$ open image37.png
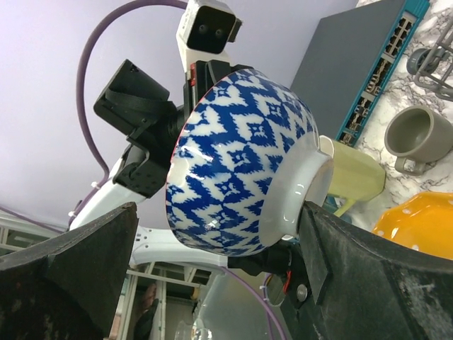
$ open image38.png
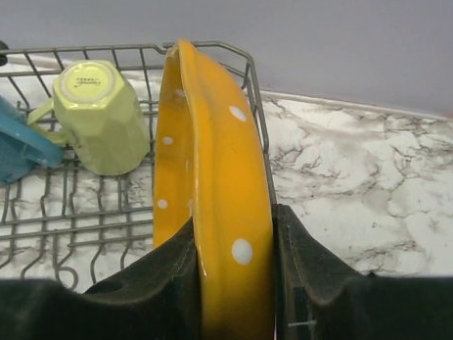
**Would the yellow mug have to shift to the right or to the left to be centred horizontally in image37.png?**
left

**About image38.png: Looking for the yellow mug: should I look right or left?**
left

